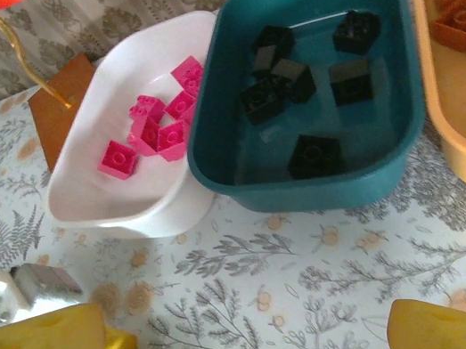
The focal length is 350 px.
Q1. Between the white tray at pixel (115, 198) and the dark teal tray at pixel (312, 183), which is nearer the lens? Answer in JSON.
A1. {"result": "dark teal tray"}

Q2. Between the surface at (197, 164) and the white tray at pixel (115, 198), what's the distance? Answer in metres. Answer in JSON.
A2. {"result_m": 0.163}

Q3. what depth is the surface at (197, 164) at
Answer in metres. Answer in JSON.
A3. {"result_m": 0.258}

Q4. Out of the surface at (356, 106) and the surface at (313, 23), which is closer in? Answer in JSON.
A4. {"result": "surface at (356, 106)"}

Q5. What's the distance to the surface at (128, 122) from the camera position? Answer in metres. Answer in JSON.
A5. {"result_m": 0.428}

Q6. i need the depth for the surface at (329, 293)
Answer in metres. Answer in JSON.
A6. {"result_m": 0.237}

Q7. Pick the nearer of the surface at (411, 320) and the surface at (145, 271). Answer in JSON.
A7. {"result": "surface at (411, 320)"}

